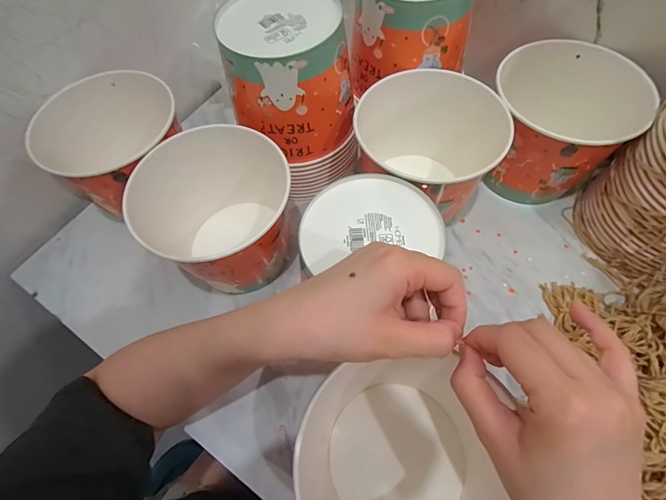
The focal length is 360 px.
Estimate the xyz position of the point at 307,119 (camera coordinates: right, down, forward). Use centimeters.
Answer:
(-2.8, -14.3, 38.6)

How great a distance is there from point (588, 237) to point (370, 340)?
38.5 centimetres

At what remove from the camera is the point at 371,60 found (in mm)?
423

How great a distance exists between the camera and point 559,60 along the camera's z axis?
0.424m

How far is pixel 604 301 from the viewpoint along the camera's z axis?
0.411 m

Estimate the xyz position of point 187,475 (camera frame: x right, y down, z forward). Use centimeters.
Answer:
(-20.8, 32.4, 51.6)

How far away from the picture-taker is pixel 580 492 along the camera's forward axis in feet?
0.577

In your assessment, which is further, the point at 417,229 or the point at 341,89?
the point at 341,89

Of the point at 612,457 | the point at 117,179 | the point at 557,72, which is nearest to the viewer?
the point at 612,457

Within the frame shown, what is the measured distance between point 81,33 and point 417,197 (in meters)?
0.430

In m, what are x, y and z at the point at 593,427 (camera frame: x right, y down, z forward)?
(0.125, 0.085, 0.174)

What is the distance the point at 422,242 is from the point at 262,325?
0.166 m

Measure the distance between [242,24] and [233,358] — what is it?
12.89 inches

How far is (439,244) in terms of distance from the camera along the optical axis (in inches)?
12.56

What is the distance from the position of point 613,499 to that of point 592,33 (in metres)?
0.470

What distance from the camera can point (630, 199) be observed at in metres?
0.385

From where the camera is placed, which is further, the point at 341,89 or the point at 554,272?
the point at 554,272

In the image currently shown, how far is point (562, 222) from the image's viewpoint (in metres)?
0.465

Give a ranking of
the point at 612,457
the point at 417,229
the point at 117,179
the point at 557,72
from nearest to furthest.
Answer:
the point at 612,457, the point at 417,229, the point at 117,179, the point at 557,72

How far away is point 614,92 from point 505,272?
251mm

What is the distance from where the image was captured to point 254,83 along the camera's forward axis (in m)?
0.352

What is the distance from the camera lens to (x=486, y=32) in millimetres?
466
